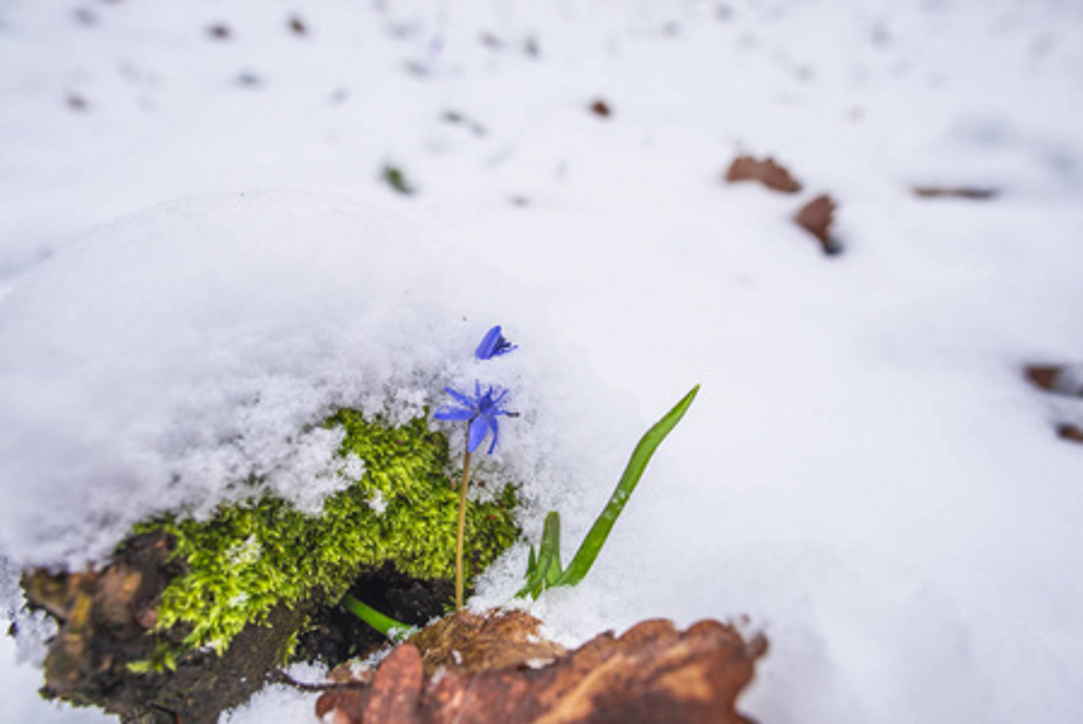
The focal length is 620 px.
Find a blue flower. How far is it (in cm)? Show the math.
Position in the image: (476, 413)
Edge pixels: (471, 452), (498, 327)
Apparent size = sqrt((498 - 471)^2 + (452 - 327)^2) = 128 px
Real size ≈ 3.3 cm
Distance from the camera = focal length * real size / apparent size = 620 * 3.3 / 128 = 16.0 cm
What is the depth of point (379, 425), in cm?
16.6
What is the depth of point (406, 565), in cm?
17.4
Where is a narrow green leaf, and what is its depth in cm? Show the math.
Position in the image: (623, 493)
Edge pixels: (565, 585), (693, 387)
Apparent size = sqrt((693 - 565)^2 + (585 - 387)^2) = 236 px
Real size ≈ 6.1 cm
Distance from the camera = focal length * real size / apparent size = 620 * 6.1 / 236 = 16.0 cm
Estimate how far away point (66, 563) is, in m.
0.122
